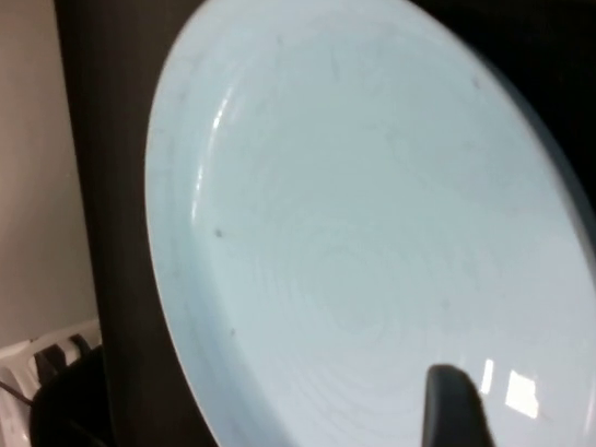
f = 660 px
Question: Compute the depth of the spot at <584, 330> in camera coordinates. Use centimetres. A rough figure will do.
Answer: Roughly 14 cm from the viewpoint.

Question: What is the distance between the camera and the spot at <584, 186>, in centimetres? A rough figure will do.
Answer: Roughly 14 cm.

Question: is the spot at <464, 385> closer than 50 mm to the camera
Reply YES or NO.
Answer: NO

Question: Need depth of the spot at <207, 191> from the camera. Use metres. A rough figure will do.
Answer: Somewhere near 0.25 m.

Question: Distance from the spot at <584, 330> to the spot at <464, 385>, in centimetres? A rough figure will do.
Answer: My estimate is 5 cm.

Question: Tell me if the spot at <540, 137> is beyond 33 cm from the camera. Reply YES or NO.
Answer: NO

